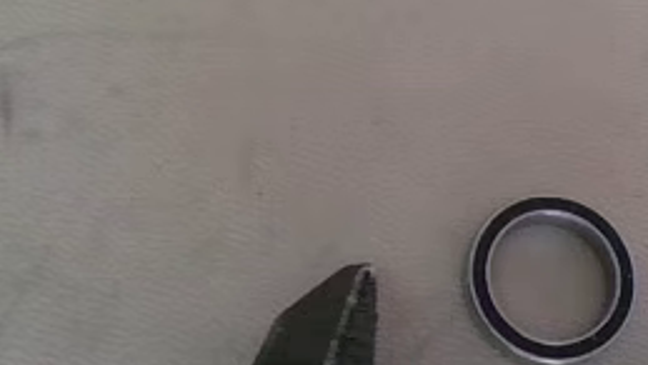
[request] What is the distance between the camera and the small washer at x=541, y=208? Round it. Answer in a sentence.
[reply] The z-distance from the camera to the small washer at x=541, y=208 is 4 inches.
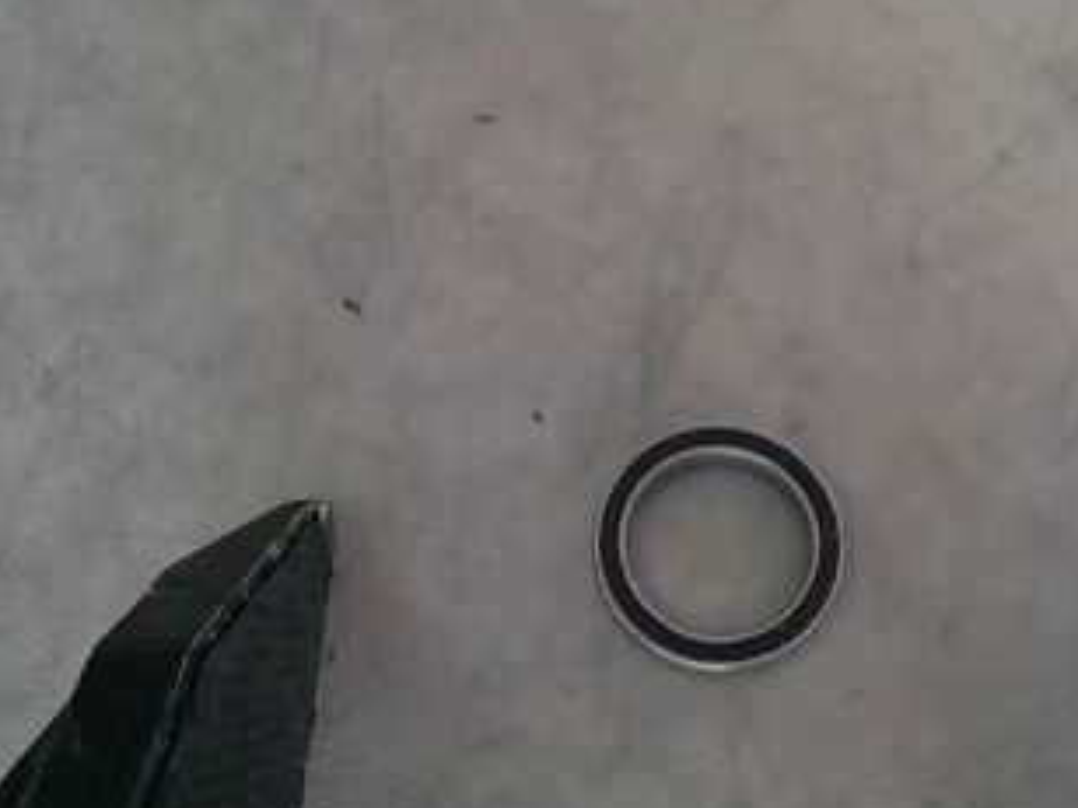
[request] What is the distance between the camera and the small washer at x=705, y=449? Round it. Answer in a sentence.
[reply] The z-distance from the camera to the small washer at x=705, y=449 is 4 inches.
